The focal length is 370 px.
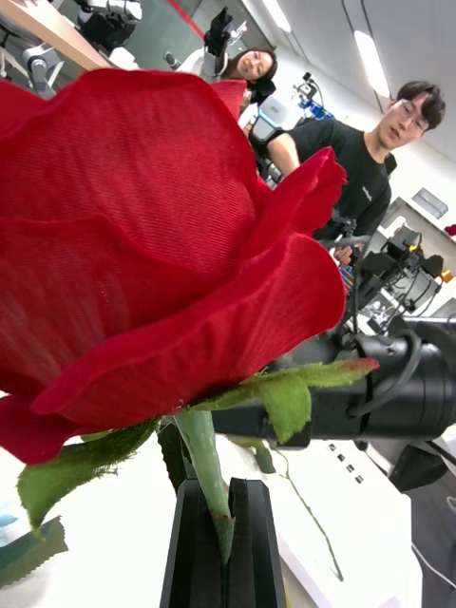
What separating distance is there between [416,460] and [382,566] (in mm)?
1392

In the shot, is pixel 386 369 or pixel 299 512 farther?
pixel 299 512

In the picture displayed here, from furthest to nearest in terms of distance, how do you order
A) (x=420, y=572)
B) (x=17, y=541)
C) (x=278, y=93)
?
1. (x=278, y=93)
2. (x=420, y=572)
3. (x=17, y=541)

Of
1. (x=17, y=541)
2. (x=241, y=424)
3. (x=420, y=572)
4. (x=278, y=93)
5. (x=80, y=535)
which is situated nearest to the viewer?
(x=241, y=424)

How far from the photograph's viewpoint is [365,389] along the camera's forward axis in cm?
26.7

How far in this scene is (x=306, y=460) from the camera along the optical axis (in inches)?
29.78

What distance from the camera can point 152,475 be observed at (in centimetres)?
49.7

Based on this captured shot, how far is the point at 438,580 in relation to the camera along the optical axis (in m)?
2.261

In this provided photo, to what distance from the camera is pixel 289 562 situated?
0.507m

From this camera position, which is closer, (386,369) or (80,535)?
(386,369)

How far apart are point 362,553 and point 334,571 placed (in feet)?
0.225

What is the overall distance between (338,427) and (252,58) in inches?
89.34

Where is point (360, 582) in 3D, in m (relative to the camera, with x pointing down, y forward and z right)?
(0.414, 0.546, 0.200)

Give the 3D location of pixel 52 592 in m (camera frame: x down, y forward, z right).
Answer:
(0.259, 0.331, -0.156)

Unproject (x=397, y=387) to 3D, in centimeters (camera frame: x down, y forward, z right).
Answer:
(5.8, 26.0, 12.0)

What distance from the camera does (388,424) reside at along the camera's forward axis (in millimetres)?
275

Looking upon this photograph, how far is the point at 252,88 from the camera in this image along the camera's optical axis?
214.1 cm

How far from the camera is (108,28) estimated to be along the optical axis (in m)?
2.772

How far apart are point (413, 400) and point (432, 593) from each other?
2661 mm

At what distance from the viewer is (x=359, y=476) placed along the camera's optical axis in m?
0.719

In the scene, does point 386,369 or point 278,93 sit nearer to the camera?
point 386,369

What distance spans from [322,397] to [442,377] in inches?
3.78

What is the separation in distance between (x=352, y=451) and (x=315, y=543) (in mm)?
194
